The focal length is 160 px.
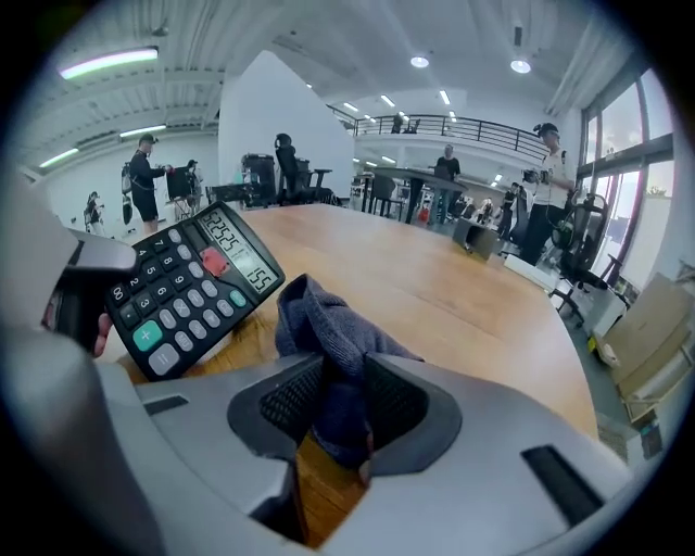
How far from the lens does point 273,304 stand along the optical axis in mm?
171

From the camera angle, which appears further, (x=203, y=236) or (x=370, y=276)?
(x=370, y=276)

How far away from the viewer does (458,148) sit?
3707mm

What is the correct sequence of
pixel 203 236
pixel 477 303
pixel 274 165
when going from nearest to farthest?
1. pixel 203 236
2. pixel 477 303
3. pixel 274 165

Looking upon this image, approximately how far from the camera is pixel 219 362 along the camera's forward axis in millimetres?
104

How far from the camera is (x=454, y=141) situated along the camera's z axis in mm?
3623

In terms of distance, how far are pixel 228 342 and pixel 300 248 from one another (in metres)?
0.223

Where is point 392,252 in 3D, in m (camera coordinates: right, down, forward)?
(0.095, -0.047, 0.341)

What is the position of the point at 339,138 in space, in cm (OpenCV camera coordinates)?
(-23.2, -371.4, 371.6)

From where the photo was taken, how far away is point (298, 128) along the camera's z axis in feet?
8.717

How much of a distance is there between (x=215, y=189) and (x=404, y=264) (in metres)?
1.557

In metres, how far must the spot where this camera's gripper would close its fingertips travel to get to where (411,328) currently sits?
0.093

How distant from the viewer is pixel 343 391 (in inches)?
3.48

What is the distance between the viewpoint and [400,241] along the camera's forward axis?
41.8 cm

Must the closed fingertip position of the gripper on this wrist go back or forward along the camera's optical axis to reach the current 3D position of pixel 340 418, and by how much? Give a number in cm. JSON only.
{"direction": "back", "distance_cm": 2.2}

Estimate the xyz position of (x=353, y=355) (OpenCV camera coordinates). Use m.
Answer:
(0.003, 0.049, 0.094)

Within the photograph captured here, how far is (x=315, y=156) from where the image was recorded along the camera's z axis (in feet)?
10.860

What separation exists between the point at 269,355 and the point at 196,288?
0.279 ft

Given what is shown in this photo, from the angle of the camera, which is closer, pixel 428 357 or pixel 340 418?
pixel 340 418

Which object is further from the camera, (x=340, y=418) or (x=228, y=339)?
(x=228, y=339)

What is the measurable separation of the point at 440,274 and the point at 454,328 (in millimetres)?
137

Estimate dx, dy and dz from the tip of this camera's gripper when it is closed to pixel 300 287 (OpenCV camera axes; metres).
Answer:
(-0.031, -0.043, 0.022)

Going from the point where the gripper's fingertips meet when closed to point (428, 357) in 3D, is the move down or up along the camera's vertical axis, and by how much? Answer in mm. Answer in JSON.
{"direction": "down", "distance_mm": 23}

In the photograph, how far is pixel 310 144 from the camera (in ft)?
10.060

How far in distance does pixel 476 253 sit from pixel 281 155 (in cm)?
203.2

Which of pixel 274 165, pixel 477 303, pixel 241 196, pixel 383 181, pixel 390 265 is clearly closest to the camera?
pixel 477 303

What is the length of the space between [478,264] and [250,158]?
317.9cm
